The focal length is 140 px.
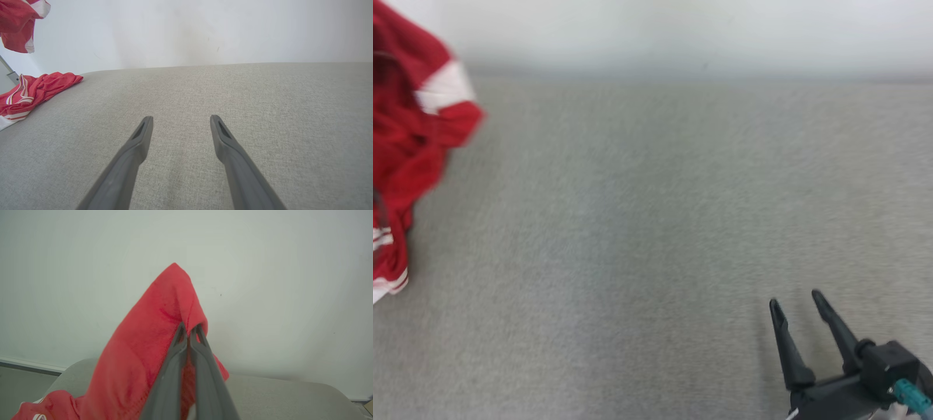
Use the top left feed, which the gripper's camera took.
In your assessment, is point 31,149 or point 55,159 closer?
point 55,159

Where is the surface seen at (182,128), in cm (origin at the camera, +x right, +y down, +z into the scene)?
(-0.6, 1.7, 19.8)

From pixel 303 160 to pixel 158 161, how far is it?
0.154 metres

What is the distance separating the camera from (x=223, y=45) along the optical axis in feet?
1.630

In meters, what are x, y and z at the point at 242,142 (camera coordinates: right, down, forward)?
(0.066, 0.030, 0.165)

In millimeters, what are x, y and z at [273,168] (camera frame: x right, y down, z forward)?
(86, 52, 140)

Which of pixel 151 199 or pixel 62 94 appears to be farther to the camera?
pixel 62 94

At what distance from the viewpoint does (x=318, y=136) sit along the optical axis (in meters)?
0.155

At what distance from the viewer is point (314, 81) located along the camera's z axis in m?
0.237

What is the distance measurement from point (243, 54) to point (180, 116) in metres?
0.411

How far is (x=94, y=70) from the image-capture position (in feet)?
2.460

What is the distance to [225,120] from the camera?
0.642 feet

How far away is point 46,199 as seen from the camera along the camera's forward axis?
0.163 m

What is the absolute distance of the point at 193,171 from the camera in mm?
152

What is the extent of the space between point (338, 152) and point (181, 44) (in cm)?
53.6

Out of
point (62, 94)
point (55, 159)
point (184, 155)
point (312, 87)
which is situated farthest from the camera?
point (62, 94)

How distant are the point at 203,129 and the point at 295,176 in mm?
107

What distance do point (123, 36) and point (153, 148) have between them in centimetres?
59.4

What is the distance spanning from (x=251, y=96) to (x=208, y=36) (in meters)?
0.363

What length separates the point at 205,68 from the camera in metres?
0.363

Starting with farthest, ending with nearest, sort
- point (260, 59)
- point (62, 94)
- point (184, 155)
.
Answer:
point (260, 59), point (62, 94), point (184, 155)

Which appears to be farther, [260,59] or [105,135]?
[260,59]

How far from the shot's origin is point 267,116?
188mm
